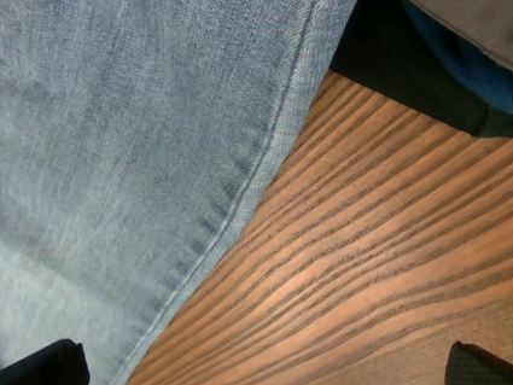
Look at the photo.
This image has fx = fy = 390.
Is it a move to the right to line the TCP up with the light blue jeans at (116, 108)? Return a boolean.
False
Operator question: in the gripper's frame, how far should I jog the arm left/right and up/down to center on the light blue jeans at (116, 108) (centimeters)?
6.9 left and 4.2 up
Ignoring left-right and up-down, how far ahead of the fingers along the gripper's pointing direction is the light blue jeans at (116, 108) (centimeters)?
10.9
